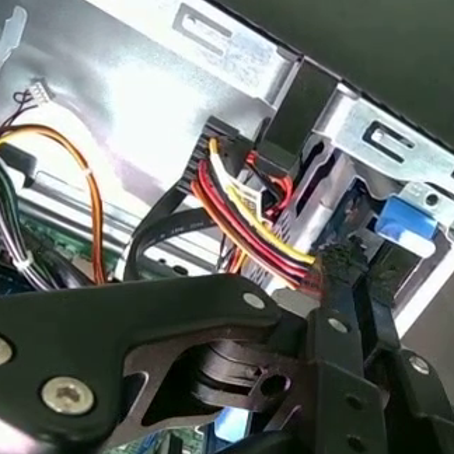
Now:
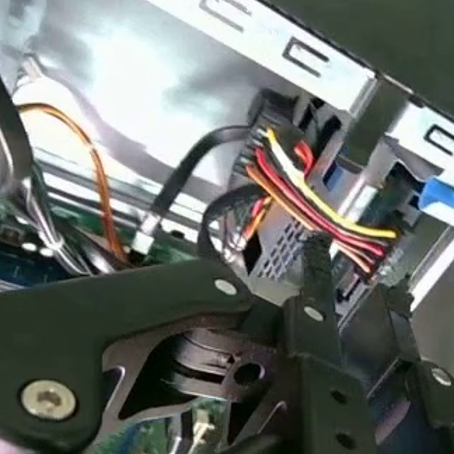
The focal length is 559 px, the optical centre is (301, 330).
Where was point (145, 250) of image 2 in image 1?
[121, 277]
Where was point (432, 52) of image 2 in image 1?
[358, 26]
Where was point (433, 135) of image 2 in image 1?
[376, 135]
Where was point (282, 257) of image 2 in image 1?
hidden
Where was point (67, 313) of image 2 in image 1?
on the gripper
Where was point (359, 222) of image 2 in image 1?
[314, 248]
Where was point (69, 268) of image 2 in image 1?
[42, 291]
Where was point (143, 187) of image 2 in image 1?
hidden
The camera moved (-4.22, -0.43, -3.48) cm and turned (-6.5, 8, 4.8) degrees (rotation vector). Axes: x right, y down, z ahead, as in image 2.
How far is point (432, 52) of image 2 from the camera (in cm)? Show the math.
Same point in image 1: (358, 26)
Lens distortion: small
Corrected for the turn = (358, 26) rotated by (6.5, -8, -4.8) degrees = (251, -62)
Parallax in x = 251 − 432 = -181 px
Pixels from centre = 251 − 301 = -50 px
Depth = (focal length × move right − pixels from centre × move ahead) ÷ parallax = (559 × (-4.22) − (-50) × (-3.48)) ÷ (-181) = (-2358.98 − 174) ÷ (-181) = -2532.98 ÷ (-181) = 14.0 cm
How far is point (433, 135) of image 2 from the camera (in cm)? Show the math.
Same point in image 1: (376, 135)
Lens distortion: small
Corrected for the turn = (376, 135) rotated by (6.5, -8, -4.8) degrees = (279, 60)
Parallax in x = 279 − 433 = -154 px
Pixels from centre = 279 − 301 = -22 px
Depth = (focal length × move right − pixels from centre × move ahead) ÷ parallax = (559 × (-4.22) − (-22) × (-3.48)) ÷ (-154) = (-2358.98 − 76.56) ÷ (-154) = -2435.54 ÷ (-154) = 15.8 cm
